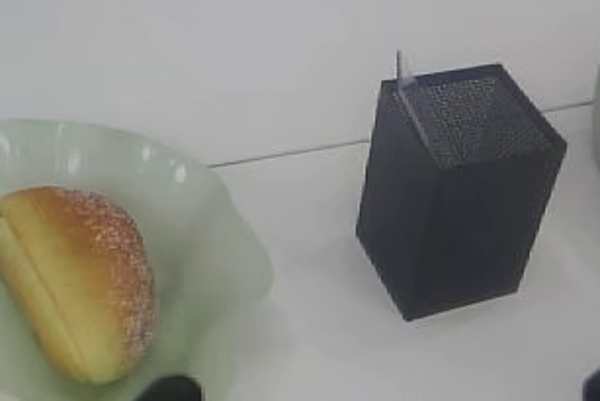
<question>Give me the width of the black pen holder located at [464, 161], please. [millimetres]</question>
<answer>95</answer>
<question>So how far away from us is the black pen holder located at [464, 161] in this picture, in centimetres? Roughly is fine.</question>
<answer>45</answer>
